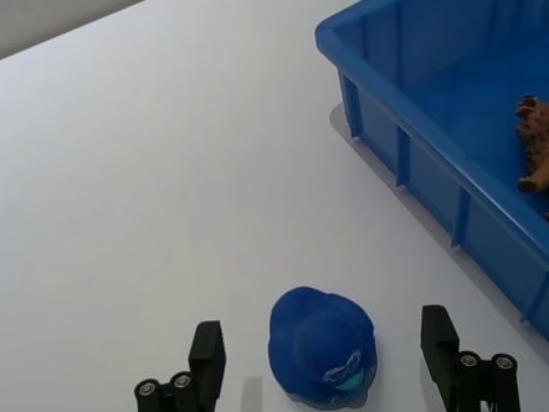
How far does the camera sit from the spot at (x=118, y=47) in inches? Just the number. Answer: 16
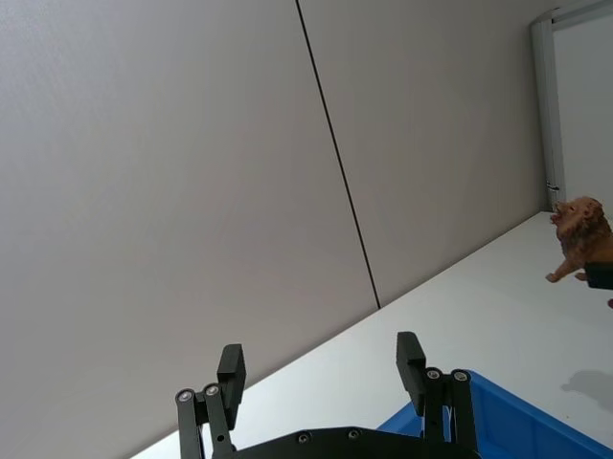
How far does the camera sit from the spot at (x=94, y=115) in inches? Just the number. Answer: 16
